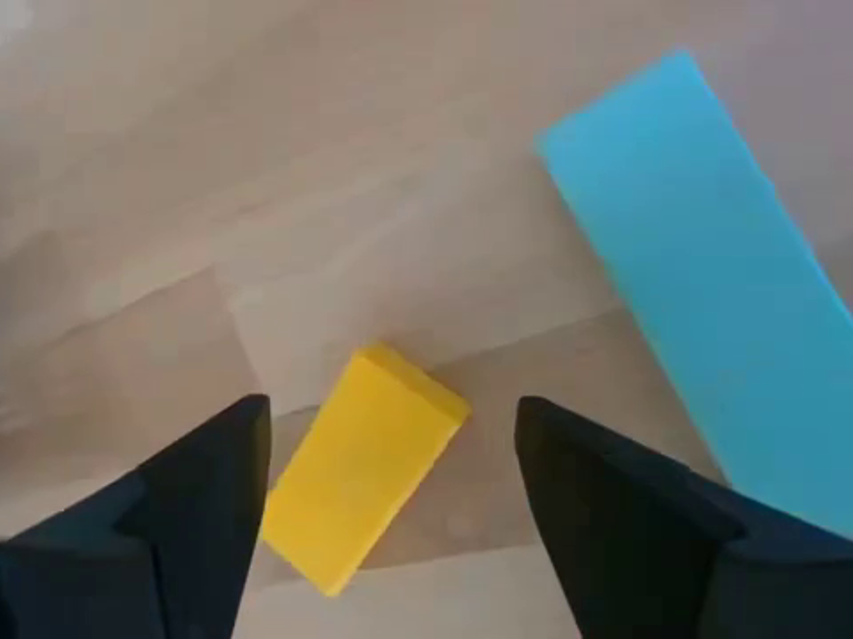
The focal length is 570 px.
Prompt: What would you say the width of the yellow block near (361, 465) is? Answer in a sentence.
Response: A gripper closing on the yellow block near (361, 465) needs an opening of about 0.028 metres.

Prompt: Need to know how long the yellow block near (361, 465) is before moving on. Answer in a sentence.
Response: Measured along its longest side, the yellow block near (361, 465) is about 0.058 metres.

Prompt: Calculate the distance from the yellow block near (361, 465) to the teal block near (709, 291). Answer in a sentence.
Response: distance from the yellow block near (361, 465) to the teal block near (709, 291) is roughly 0.081 metres

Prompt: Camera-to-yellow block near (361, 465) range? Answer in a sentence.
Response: The range from the camera to the yellow block near (361, 465) is 0.135 metres.

